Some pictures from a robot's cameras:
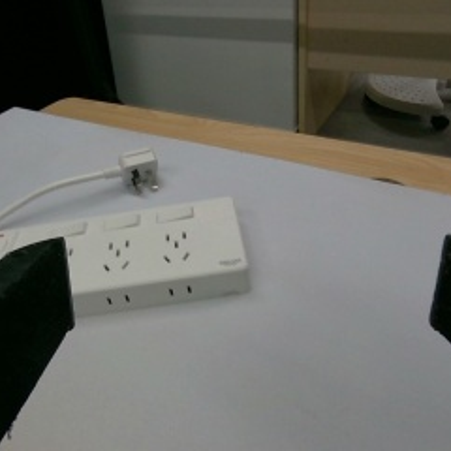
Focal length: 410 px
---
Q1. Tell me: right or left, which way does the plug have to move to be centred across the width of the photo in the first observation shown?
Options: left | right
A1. right

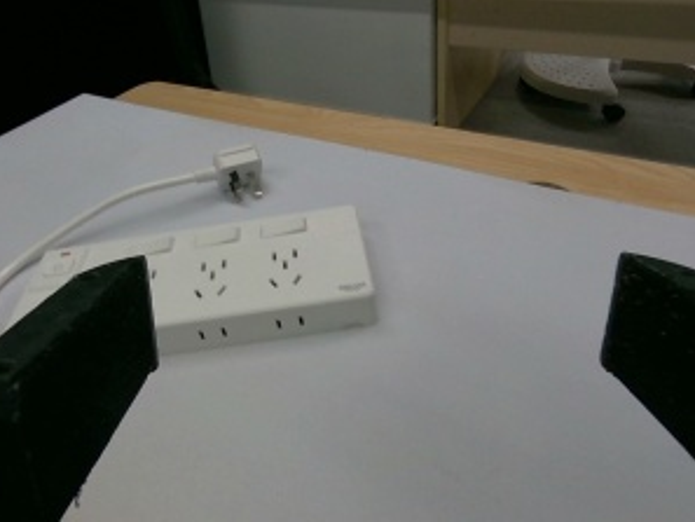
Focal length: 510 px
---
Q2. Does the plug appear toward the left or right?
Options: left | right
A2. left

